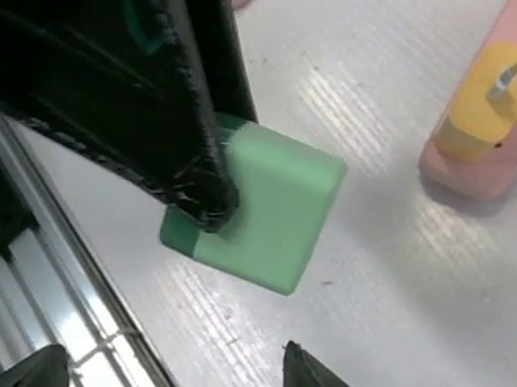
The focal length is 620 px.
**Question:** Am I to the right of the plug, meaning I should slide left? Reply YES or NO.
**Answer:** NO.

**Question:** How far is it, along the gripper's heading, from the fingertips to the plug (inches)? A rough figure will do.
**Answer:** Approximately 2 inches.

